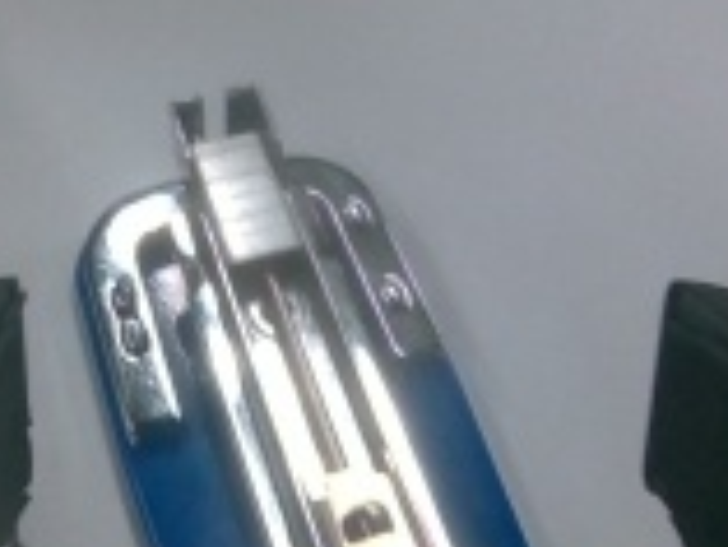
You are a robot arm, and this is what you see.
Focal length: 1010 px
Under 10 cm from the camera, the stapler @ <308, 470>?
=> no
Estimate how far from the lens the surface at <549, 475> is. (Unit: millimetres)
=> 171 mm
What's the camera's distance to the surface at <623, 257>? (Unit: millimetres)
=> 199 mm
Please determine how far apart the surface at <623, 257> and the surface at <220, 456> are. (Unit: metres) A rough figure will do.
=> 0.09 m
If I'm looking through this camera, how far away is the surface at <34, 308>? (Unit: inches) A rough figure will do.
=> 7 in
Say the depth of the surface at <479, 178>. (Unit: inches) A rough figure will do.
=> 8 in
